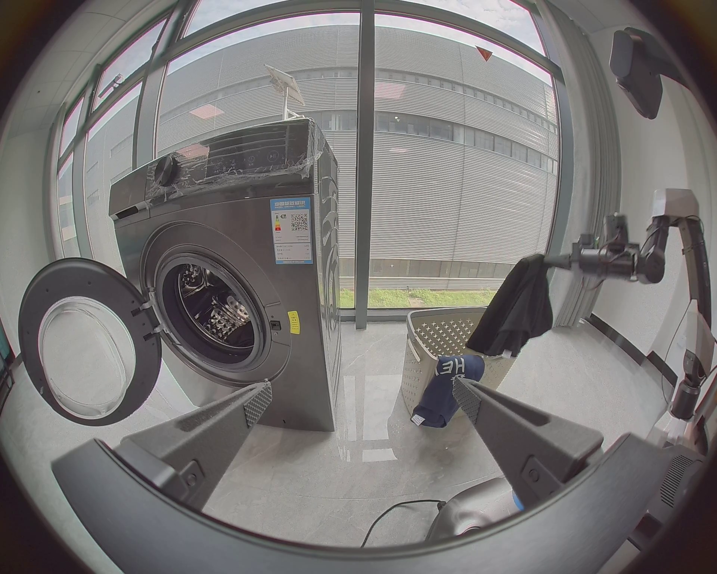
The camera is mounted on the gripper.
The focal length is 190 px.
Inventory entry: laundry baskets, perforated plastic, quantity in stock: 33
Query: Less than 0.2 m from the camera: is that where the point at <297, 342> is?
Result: No
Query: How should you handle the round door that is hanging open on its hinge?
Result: Swing it gently by its rim along the arc of its hinge, without forcing it or pressing on the clear window.
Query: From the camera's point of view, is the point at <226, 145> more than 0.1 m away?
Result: Yes
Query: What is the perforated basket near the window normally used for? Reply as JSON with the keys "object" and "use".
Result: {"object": "perforated basket", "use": "holding and carrying laundry"}
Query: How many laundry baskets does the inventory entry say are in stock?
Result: The inventory entry lists 33 laundry baskets in stock.
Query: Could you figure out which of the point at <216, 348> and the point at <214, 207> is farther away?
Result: The point at <216, 348>
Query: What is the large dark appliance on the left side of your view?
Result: A front-loading washing machine
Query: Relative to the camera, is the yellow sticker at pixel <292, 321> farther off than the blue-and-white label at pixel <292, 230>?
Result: Yes
